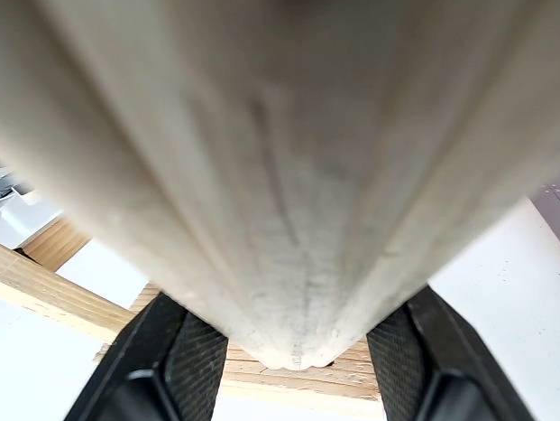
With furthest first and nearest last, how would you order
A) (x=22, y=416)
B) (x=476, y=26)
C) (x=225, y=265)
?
(x=22, y=416), (x=225, y=265), (x=476, y=26)

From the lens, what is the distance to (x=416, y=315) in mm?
58

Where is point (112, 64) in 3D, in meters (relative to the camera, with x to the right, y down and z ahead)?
(-0.019, -0.016, 0.032)

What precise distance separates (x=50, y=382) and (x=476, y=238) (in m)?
0.36

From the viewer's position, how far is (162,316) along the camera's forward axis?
0.06 meters

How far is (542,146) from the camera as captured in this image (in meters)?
0.04

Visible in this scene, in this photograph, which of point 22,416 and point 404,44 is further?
point 22,416

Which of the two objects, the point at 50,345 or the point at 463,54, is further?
the point at 50,345

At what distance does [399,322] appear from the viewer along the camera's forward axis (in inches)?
2.43

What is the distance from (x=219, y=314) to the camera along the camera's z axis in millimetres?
65

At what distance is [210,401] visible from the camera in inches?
2.72

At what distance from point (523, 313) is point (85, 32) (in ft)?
0.92

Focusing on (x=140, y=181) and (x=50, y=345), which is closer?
(x=140, y=181)

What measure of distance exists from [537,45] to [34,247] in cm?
20.0

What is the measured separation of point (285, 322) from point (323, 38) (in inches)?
2.28

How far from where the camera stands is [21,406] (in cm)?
23.9

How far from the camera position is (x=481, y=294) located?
0.22 meters

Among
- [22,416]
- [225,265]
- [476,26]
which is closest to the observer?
[476,26]

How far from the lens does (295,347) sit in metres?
0.08

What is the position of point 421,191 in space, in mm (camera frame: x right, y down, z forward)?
(22, -3, 41)

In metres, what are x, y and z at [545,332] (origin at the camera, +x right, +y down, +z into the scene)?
(0.189, 0.087, 0.181)

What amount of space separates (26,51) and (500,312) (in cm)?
27.8
